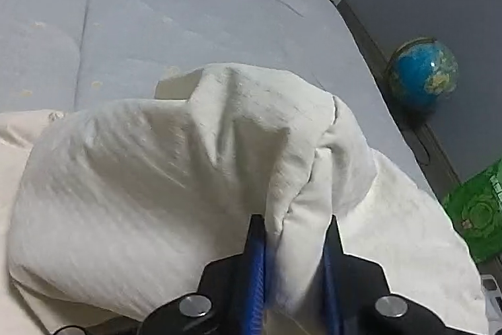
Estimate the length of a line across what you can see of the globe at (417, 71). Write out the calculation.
Actual size ~ 26.0 cm
Endpoints: (396, 50), (443, 96)
Size in the image = sqrt((443 - 396)**2 + (96 - 50)**2) = 66 px
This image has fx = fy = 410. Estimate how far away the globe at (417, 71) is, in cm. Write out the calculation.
Depth = focal length * actual size / size in the image = 410 * 26.0 / 66 = 161.5 cm
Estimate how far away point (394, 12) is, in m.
2.09
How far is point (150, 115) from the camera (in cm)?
14.8
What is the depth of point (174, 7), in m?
0.60
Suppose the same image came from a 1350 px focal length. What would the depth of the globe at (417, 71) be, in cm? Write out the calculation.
Depth = focal length * actual size / size in the image = 1350 * 26.0 / 66 = 531.8 cm
